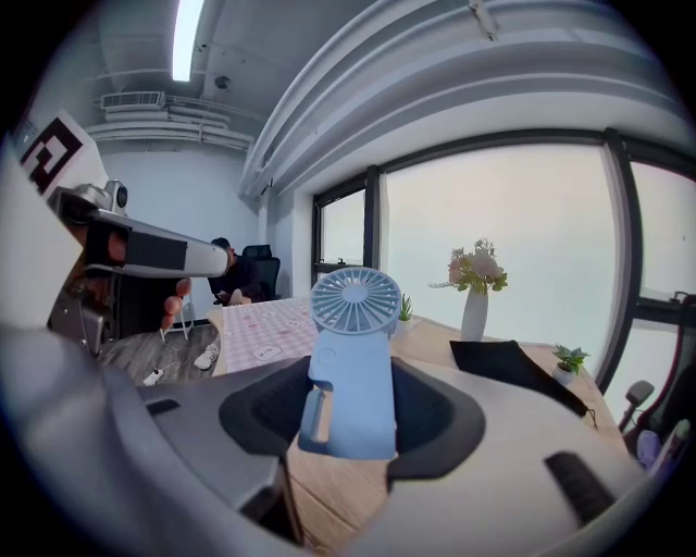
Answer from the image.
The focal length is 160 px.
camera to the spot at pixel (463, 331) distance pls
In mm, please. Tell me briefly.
I'd say 450 millimeters.

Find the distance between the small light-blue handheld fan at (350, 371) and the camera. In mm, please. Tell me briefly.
That's 81 millimeters.

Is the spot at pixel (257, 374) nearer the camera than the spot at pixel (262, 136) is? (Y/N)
Y

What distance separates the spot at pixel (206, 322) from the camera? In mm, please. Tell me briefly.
Estimated at 1950 millimeters.

